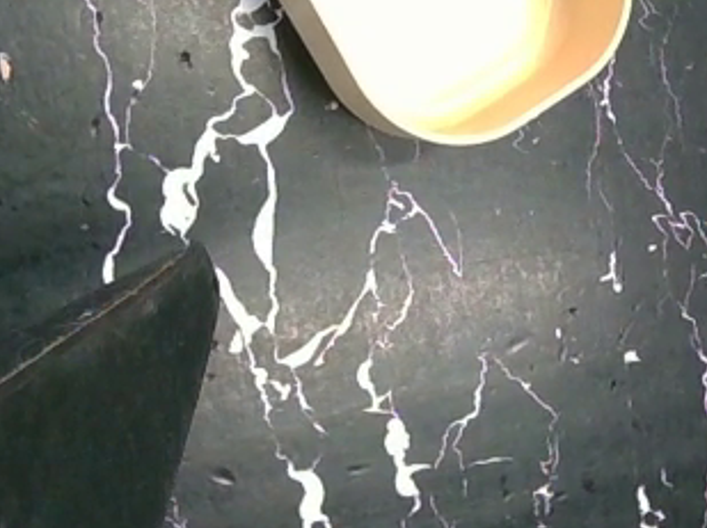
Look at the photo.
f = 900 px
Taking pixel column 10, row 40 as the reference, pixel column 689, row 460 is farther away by 8.4 centimetres.
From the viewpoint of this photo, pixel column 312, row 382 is 31.1 centimetres away.
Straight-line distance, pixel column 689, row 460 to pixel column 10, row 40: 28.9 centimetres.
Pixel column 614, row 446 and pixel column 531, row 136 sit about 12.5 centimetres from each other.
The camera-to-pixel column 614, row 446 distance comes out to 34.6 centimetres.
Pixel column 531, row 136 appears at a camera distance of 31.9 centimetres.
